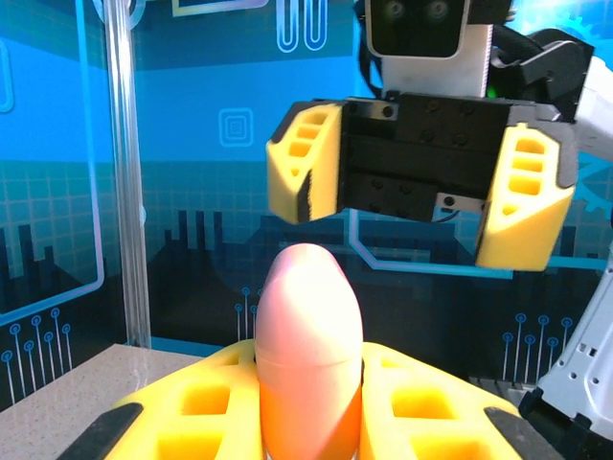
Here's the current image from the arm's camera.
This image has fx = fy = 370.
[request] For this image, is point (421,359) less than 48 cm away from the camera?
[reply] Nope.
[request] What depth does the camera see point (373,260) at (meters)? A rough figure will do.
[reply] 0.73 m.
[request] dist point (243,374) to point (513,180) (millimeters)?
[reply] 118 mm.
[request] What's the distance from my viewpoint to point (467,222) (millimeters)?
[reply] 671 mm.
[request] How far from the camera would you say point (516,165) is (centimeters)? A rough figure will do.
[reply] 14 cm.
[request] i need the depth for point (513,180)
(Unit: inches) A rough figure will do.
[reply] 5 in.
